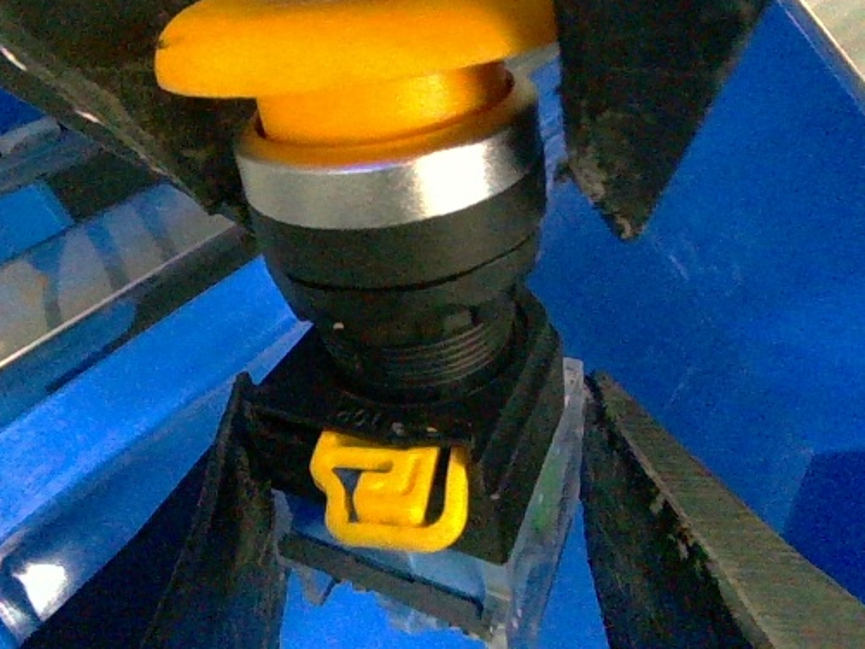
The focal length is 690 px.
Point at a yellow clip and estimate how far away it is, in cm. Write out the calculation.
Pixel: (389, 484)
Edges: (317, 486), (468, 505)
Size in the image = sqrt((468 - 317)**2 + (505 - 486)**2) = 152 px
Actual size ~ 1.6 cm
Depth = focal length * actual size / size in the image = 690 * 1.6 / 152 = 7.3 cm
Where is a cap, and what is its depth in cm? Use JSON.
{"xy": [365, 18], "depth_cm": 5.5}
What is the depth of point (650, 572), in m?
0.075
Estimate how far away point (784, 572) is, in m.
0.063
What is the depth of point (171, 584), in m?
0.063
